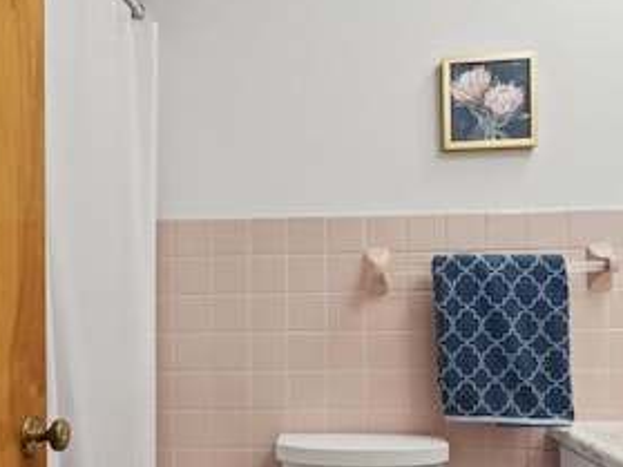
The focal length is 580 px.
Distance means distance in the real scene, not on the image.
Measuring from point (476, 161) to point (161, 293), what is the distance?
95 cm

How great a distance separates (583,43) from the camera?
1.70 meters

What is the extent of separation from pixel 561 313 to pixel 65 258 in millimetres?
1179

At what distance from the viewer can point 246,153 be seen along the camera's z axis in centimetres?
170

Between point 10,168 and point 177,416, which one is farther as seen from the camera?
point 177,416

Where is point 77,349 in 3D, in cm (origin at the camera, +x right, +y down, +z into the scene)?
(-45, 23, 107)

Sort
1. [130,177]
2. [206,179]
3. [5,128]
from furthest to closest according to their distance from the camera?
[206,179]
[130,177]
[5,128]

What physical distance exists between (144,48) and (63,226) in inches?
28.8

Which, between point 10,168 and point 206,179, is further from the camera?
point 206,179

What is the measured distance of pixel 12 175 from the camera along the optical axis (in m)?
0.78

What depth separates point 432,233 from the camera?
64.6 inches

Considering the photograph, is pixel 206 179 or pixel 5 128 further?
pixel 206 179

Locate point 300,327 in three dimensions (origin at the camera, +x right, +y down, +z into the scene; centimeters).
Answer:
(-3, 27, 161)

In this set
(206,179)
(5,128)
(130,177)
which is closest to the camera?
(5,128)

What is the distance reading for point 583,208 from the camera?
5.37ft

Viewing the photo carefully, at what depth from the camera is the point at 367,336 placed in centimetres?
160

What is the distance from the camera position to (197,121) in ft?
5.62

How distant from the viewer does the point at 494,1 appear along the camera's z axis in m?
1.73

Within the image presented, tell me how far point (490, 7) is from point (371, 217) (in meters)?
0.65

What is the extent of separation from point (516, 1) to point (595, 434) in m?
1.16

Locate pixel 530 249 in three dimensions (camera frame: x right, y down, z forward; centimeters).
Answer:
(59, 6, 162)

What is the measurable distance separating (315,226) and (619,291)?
2.75 feet

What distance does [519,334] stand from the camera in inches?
58.4
